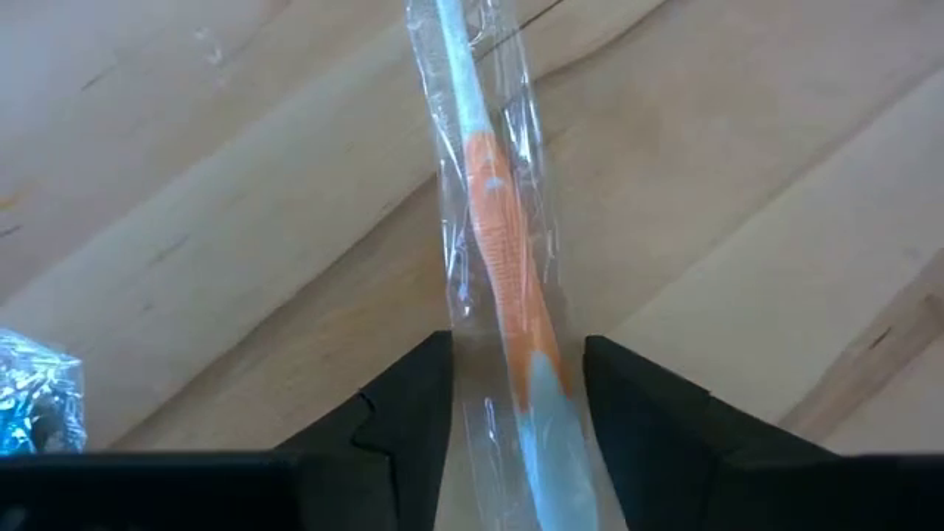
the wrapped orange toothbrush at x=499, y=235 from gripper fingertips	2.8 centimetres
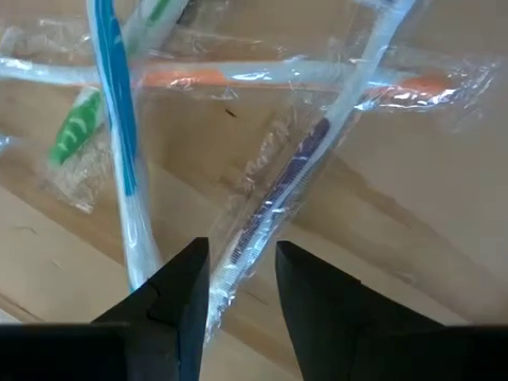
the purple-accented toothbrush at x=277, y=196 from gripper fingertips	3.4 centimetres
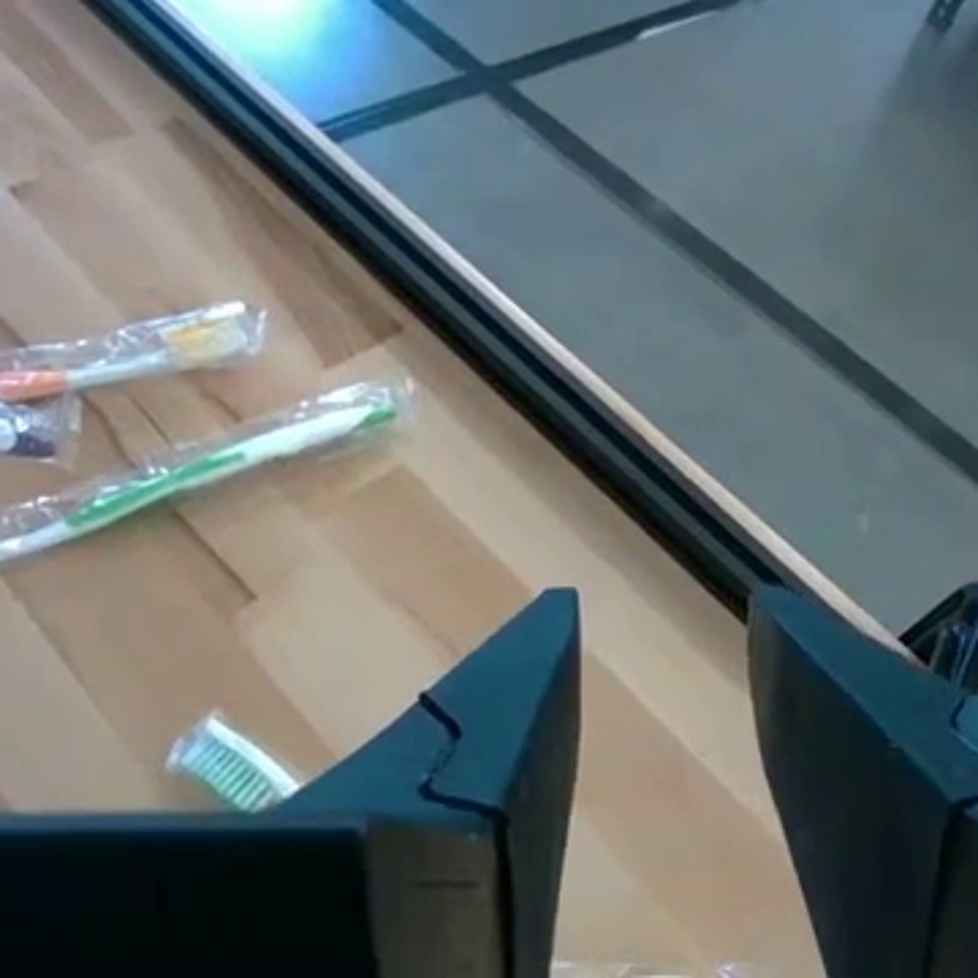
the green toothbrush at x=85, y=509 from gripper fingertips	26.6 centimetres
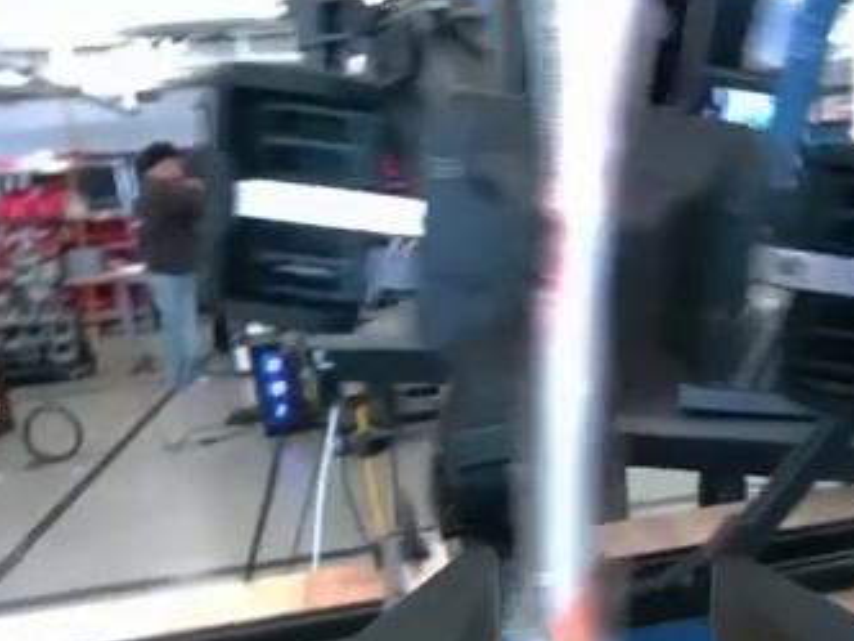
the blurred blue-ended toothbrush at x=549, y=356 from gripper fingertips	4.1 centimetres
